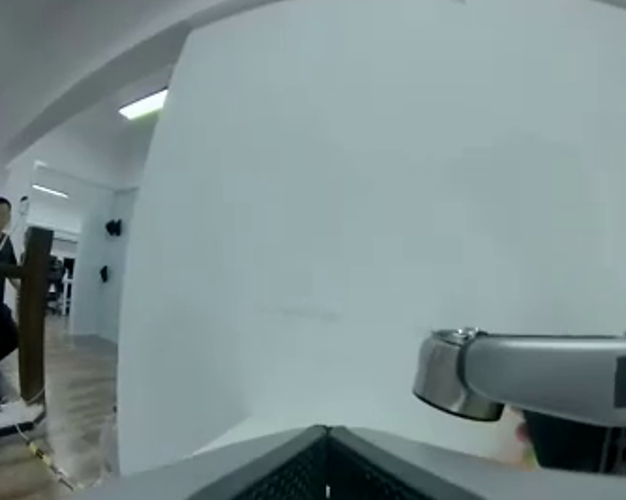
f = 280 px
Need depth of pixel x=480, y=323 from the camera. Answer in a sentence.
That's 507 millimeters.
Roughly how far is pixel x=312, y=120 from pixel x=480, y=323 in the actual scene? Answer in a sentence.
I'd say 628 millimeters.
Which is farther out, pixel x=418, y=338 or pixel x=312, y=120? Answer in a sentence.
It would be pixel x=312, y=120.
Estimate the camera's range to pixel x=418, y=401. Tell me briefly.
About 514 millimeters.
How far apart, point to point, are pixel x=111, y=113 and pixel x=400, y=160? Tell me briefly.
Just about 4368 millimeters.
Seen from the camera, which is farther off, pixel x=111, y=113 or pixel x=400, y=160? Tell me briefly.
Pixel x=111, y=113.
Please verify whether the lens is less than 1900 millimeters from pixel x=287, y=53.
Yes.
